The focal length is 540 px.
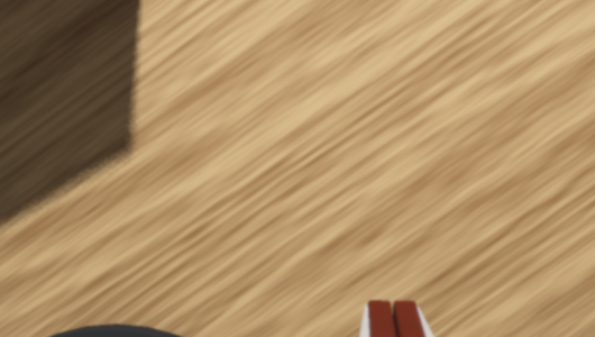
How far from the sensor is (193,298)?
0.534 ft

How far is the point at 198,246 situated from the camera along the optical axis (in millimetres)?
161

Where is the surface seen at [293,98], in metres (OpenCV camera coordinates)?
(-0.001, -0.020, 0.153)

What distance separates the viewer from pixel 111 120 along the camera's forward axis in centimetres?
15.9

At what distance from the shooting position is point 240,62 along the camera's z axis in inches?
6.02

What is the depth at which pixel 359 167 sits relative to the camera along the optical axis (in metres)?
0.153

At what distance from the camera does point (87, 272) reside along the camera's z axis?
165mm

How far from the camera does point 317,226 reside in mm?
156

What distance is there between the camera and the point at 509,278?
0.152 meters

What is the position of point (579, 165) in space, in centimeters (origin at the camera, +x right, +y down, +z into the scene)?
(8.0, -0.1, 14.6)

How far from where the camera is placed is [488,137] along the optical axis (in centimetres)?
14.8

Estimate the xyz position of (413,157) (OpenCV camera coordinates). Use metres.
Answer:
(0.033, -0.003, 0.151)

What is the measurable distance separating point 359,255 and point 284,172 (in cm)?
3.2
